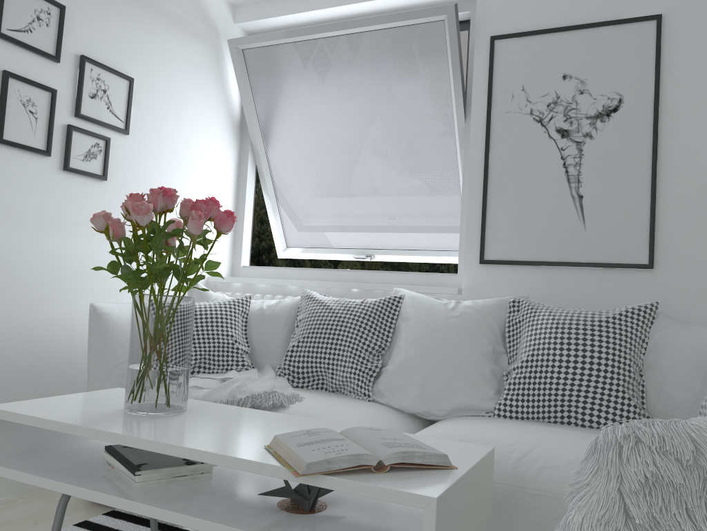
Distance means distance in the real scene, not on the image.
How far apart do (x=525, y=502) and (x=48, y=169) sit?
2150 millimetres

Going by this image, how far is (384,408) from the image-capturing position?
2.28m

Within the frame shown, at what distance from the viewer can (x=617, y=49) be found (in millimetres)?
2637

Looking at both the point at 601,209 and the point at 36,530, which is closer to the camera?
the point at 36,530

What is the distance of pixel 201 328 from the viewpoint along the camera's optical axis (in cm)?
259

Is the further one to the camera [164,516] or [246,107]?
[246,107]

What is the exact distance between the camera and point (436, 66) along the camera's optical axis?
3.02 meters

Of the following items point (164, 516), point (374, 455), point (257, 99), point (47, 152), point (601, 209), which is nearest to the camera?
point (374, 455)

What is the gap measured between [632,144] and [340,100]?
149cm

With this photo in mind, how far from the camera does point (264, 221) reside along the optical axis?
8606mm

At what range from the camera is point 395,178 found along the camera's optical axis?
338cm

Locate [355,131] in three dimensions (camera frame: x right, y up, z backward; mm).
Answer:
(13, 734, -3348)

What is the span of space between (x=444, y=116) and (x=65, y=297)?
197 centimetres

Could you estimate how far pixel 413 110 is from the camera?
3167mm

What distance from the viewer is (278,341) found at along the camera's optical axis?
274 centimetres

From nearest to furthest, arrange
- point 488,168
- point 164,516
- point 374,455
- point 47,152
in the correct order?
point 374,455 < point 164,516 < point 47,152 < point 488,168

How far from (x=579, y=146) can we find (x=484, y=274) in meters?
0.70

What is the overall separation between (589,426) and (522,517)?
517mm

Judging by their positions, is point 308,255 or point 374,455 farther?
point 308,255

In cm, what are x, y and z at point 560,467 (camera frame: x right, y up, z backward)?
(56, -55, -167)

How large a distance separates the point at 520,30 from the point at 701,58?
30.2 inches

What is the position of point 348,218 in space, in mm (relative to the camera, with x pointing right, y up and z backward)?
(-31, 275, -3618)

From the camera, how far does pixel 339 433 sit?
1.34m
